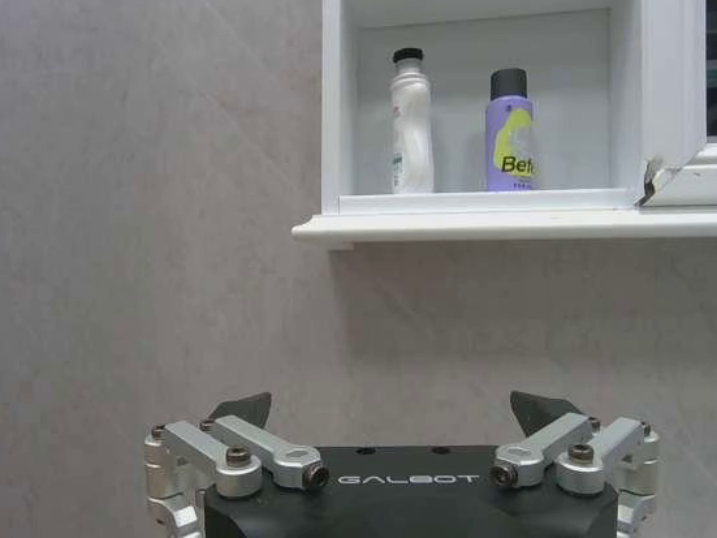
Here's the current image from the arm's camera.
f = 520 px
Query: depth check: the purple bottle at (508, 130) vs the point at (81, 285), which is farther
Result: the point at (81, 285)
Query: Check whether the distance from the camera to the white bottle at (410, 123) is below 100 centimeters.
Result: yes
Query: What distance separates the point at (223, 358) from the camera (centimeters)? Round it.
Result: approx. 60 centimeters
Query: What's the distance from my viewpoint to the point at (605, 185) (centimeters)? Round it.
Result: approx. 52 centimeters
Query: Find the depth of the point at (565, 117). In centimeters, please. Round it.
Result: approx. 53 centimeters
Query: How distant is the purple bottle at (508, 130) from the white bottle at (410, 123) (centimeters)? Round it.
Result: approx. 9 centimeters
